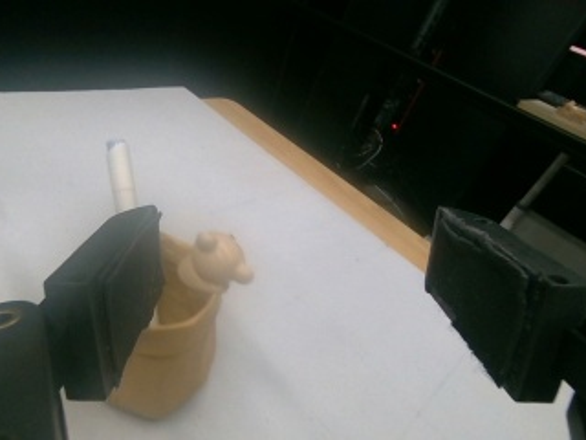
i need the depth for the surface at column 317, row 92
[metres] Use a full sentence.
The camera's distance to the surface at column 317, row 92 comes out to 1.562 metres.
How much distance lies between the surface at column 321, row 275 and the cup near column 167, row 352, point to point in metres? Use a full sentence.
The segment joining the surface at column 321, row 275 and the cup near column 167, row 352 has a length of 0.199 metres.
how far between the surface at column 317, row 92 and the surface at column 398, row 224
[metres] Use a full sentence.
The surface at column 317, row 92 and the surface at column 398, row 224 sit about 1.151 metres from each other.
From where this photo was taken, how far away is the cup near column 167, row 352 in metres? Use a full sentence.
The cup near column 167, row 352 lies at roughly 0.184 metres from the camera.
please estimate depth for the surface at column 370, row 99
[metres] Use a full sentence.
In camera coordinates, the surface at column 370, row 99 has a depth of 1.872 metres.
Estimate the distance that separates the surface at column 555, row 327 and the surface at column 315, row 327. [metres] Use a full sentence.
The distance of the surface at column 555, row 327 from the surface at column 315, row 327 is about 0.252 metres.
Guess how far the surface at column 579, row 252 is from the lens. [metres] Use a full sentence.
The camera is separated from the surface at column 579, row 252 by 1.493 metres.
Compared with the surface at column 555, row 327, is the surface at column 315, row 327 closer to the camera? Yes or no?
No.
